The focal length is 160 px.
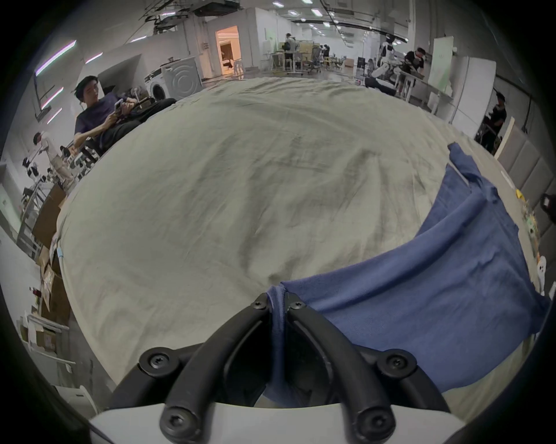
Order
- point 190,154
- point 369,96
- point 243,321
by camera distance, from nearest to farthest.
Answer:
point 243,321
point 190,154
point 369,96

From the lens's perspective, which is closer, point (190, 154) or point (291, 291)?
point (291, 291)

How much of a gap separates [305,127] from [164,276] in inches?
11.25

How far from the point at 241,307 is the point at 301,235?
7.5cm

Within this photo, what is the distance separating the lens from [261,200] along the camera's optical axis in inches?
6.28

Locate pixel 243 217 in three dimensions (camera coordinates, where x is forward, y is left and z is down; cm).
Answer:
(15.0, 3.2, -0.5)

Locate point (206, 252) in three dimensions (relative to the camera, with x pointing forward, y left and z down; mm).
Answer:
(131, 61, 26)

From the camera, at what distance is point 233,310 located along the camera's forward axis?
0.345 ft

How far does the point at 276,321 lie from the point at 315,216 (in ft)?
0.31

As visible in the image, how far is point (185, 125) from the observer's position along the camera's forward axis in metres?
0.31

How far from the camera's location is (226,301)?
0.358 feet

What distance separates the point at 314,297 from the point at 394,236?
95mm

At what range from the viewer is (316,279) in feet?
0.37

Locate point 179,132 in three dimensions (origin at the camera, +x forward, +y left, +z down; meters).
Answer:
(0.288, 0.219, -0.201)

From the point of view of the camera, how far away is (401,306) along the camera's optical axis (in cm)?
10.2

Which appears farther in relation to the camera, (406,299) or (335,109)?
(335,109)

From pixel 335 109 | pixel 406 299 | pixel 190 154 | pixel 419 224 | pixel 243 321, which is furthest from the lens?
pixel 335 109

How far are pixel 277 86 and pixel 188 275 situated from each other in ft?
2.13

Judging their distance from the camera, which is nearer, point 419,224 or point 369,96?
point 419,224

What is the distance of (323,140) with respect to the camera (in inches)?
8.62

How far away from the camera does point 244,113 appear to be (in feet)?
0.99

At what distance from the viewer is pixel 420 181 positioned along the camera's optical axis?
17.1cm

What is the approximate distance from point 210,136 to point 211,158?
3.04 inches
